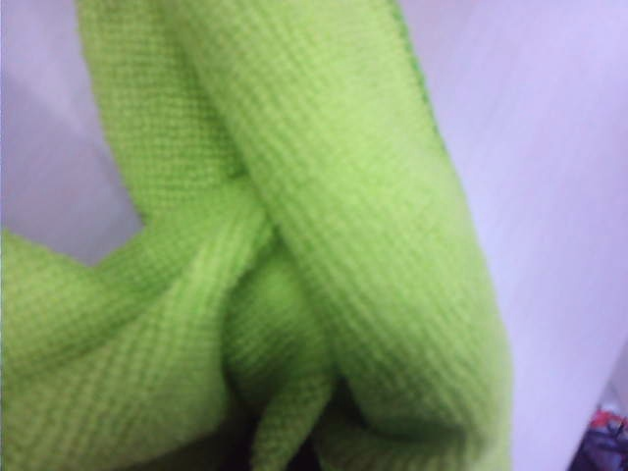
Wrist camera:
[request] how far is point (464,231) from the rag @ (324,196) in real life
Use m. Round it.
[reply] 0.03 metres
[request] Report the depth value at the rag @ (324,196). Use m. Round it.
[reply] 0.07 metres
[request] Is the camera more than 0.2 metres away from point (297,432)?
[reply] no
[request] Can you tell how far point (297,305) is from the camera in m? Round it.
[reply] 0.08 metres
